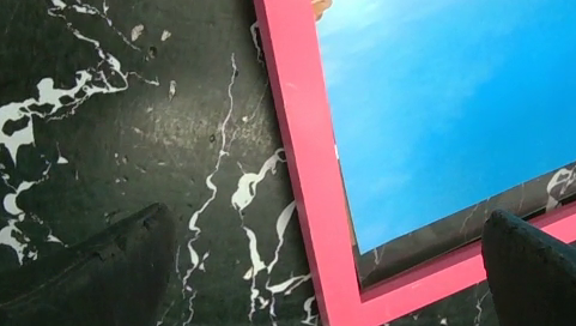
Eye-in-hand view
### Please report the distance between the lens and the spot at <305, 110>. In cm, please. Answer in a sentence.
Along the camera's viewing axis, the spot at <305, 110> is 24.2 centimeters out.

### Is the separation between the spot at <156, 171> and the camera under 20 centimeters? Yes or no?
no

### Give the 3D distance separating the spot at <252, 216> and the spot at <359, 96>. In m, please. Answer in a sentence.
The segment joining the spot at <252, 216> and the spot at <359, 96> has a length of 0.084 meters.

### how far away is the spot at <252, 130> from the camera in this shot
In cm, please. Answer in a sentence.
From the viewpoint of this photo, the spot at <252, 130> is 25.6 centimeters away.

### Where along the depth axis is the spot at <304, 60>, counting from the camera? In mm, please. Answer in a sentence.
Seen from the camera, the spot at <304, 60> lies at a depth of 234 millimeters.

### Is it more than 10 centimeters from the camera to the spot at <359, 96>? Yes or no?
yes

